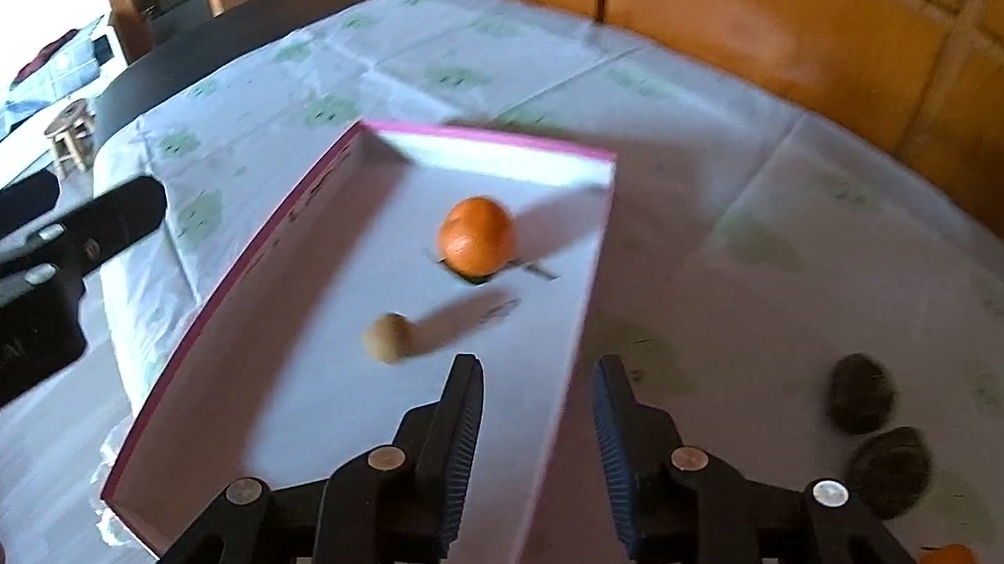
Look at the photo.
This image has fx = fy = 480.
which is bigger, the small tan-green fruit located at [388, 336] or the orange located at [474, 234], in real life?
The orange.

Up or down in the image: which way must the orange located at [474, 234] move to reach the small tan-green fruit located at [388, 336]?
Down.

